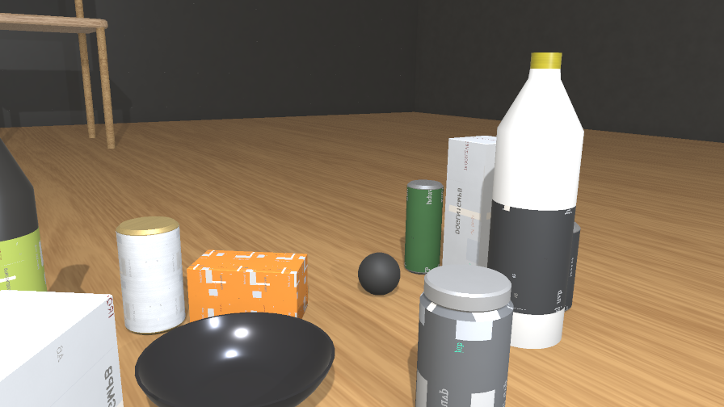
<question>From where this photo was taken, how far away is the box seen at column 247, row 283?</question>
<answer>about 62 cm</answer>
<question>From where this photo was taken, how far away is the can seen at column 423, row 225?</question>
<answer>about 78 cm</answer>
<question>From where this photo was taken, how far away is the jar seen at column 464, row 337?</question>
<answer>about 41 cm</answer>
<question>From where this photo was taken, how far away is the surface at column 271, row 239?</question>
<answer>about 96 cm</answer>
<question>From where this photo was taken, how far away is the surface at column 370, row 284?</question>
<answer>about 70 cm</answer>
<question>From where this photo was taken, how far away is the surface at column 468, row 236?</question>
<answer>about 72 cm</answer>
